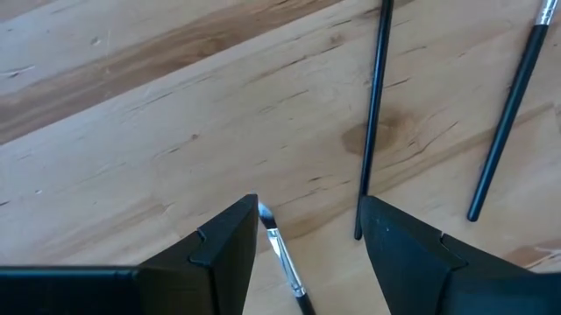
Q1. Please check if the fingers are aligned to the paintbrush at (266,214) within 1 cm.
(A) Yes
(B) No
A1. B

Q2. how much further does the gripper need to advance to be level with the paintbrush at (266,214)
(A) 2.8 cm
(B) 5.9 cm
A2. A

